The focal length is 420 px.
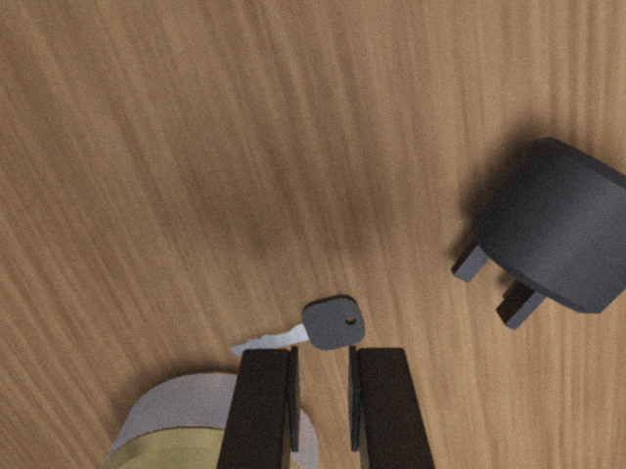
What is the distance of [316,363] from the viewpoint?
0.172 meters

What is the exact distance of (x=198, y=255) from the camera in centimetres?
15.2

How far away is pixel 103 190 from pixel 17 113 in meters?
0.033

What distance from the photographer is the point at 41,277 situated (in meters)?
0.157

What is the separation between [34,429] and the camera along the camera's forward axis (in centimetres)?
19.2

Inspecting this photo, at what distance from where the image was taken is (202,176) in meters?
0.139

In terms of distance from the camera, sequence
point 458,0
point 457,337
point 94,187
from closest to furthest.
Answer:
point 458,0, point 94,187, point 457,337

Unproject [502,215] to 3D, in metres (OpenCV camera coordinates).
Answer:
(0.053, -0.005, 0.117)

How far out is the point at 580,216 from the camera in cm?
10.4

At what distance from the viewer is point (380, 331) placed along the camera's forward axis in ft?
0.540

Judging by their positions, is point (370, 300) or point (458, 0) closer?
point (458, 0)

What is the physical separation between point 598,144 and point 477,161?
3.7 cm

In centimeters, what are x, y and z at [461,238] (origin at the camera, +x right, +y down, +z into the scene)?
(5.2, 0.2, 14.7)

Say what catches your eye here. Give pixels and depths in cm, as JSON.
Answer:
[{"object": "key", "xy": [316, 327], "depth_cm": 16.1}, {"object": "charger", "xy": [553, 233], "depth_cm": 10.7}]

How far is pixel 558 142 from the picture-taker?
112 mm

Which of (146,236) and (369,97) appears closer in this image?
(369,97)

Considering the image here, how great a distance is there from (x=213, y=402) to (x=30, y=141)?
0.109 meters

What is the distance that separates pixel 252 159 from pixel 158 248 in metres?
0.048
